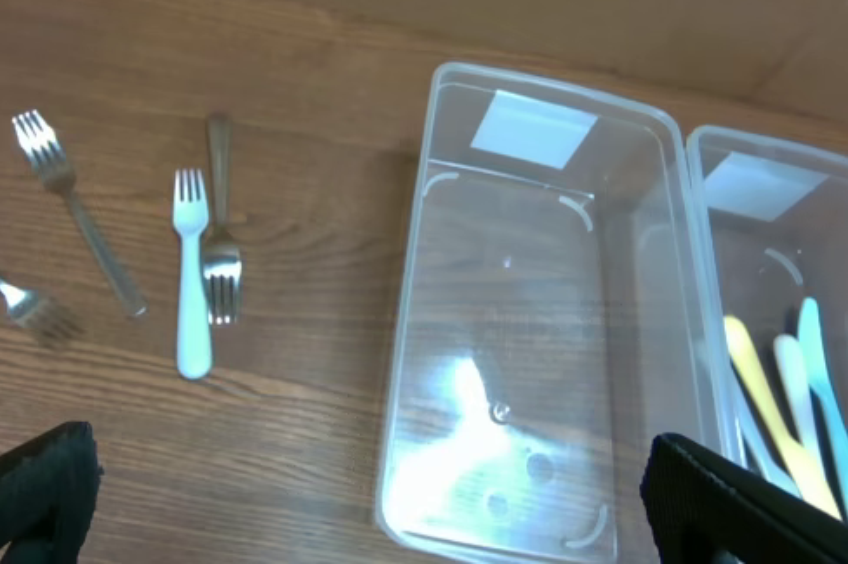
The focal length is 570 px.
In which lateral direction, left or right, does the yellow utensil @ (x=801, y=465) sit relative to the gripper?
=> Right, that's it.
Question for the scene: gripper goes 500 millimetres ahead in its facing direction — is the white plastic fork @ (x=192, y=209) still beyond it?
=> No.
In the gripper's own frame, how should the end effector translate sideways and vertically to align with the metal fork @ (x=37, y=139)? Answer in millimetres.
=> To line the gripper up with the metal fork @ (x=37, y=139) in its own frame, it should move 253 millimetres to the left and 36 millimetres down.
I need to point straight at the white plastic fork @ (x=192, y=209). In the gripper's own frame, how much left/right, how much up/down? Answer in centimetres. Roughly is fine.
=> You'd move 14 centimetres to the left and 8 centimetres down.
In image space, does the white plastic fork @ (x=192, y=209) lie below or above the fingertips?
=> In the picture, the white plastic fork @ (x=192, y=209) is above the fingertips.
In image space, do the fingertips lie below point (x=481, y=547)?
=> No.
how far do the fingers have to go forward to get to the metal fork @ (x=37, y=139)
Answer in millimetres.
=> 344 millimetres from the fingertips.
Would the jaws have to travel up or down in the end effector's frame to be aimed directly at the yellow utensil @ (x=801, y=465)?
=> In the gripper's own frame, pointing straight at the yellow utensil @ (x=801, y=465) requires the gripper to move down.
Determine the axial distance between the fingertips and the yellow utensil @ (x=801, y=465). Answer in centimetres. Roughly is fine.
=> The yellow utensil @ (x=801, y=465) is 22 centimetres ahead.
